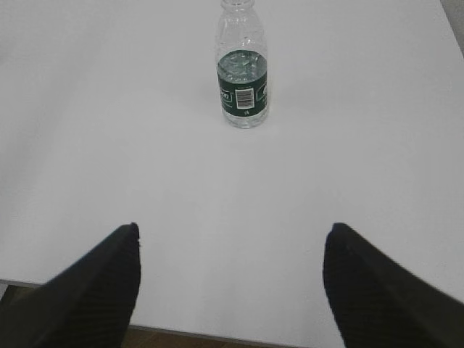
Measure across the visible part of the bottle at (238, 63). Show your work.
True size ~ 5.5 cm
Edges: (217, 64), (267, 63)
Size in the image = sqrt((267 - 217)**2 + (64 - 63)**2) = 50 px
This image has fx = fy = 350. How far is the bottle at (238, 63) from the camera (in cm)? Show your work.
Depth = focal length * true size / size in the image = 350 * 5.5 / 50 = 38.5 cm
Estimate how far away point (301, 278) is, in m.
0.337
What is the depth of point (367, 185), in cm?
39.3
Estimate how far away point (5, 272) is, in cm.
36.4
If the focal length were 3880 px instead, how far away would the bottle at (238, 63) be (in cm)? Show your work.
Depth = focal length * true size / size in the image = 3880 * 5.5 / 50 = 426.8 cm
